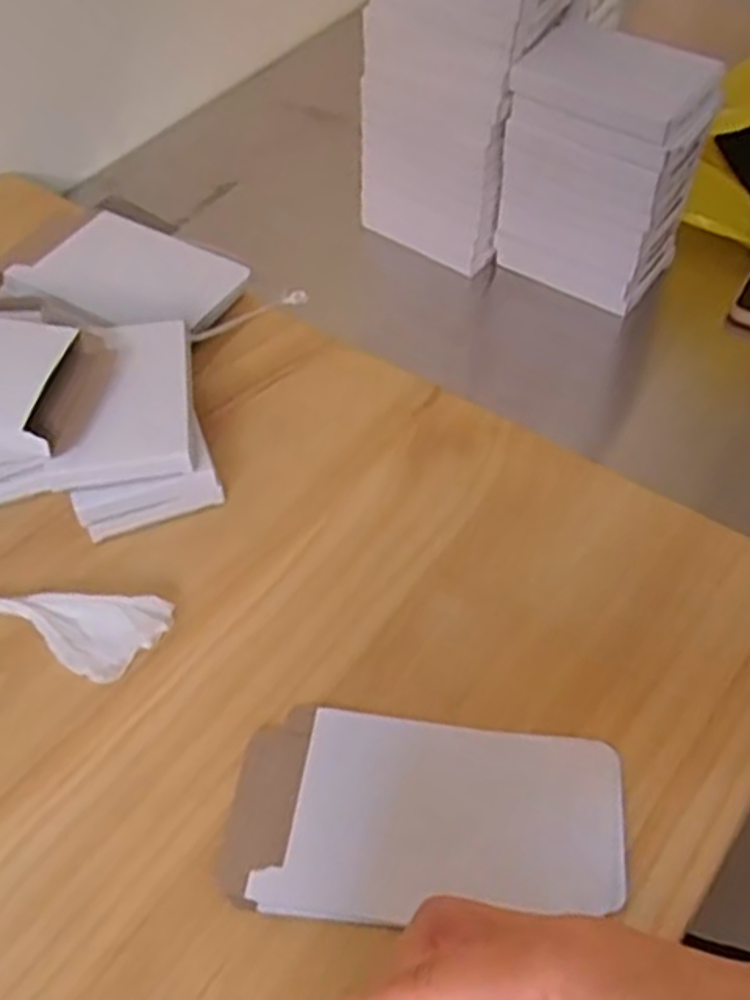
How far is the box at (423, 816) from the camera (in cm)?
45.9
